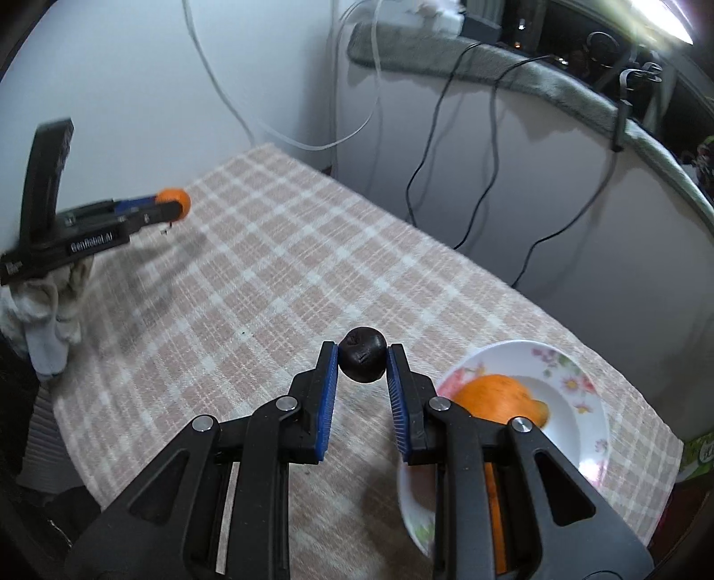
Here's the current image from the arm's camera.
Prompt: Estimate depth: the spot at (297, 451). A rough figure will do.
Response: 7 cm.

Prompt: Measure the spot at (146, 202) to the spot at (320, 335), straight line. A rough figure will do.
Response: 21 cm.

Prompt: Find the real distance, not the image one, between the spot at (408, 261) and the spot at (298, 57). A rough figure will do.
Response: 38 cm.

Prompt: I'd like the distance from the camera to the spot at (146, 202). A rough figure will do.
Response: 20 cm.

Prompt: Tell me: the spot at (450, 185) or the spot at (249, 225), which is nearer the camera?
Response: The spot at (249, 225).

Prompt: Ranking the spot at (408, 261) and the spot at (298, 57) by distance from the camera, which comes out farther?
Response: The spot at (298, 57).

